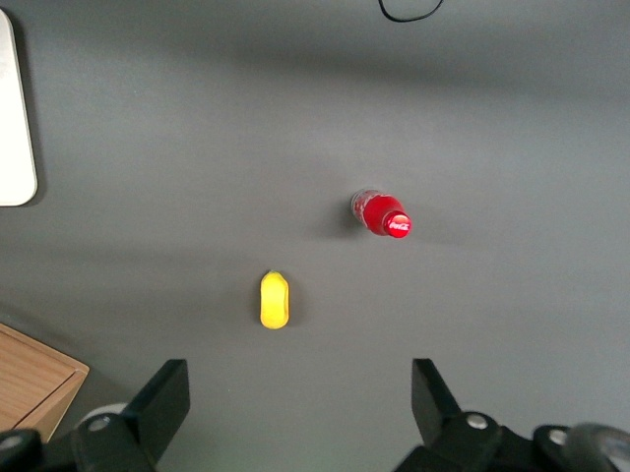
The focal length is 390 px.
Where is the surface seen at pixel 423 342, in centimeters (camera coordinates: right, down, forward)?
(17.3, 18.5, 65.9)

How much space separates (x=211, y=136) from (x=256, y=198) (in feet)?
0.36

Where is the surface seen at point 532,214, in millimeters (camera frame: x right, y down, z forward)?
(335, -29, 624)

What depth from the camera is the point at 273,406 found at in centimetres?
66.1

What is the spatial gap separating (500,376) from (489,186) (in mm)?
335

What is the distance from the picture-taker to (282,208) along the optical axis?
594 mm

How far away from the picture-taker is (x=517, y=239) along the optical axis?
63.0 centimetres

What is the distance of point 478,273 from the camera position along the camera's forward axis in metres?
0.64

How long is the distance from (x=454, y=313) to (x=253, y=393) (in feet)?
1.18

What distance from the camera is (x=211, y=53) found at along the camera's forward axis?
21.48 inches

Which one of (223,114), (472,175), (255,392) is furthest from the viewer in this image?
(255,392)

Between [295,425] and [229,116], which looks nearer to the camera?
[229,116]

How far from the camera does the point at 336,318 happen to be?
2.082 feet

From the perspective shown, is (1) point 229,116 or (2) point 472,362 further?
(2) point 472,362

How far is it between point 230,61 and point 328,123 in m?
0.16

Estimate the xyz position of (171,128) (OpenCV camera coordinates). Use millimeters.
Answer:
(-214, -151, 562)

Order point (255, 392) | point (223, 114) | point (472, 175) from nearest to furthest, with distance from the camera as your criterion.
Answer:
point (223, 114) → point (472, 175) → point (255, 392)

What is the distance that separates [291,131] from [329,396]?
44.2 cm

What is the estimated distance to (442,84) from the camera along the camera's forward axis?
57.7 centimetres

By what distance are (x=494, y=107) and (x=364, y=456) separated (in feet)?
2.05

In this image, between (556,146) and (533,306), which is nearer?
(556,146)

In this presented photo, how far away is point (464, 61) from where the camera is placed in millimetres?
573

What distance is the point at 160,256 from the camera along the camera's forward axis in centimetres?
59.5
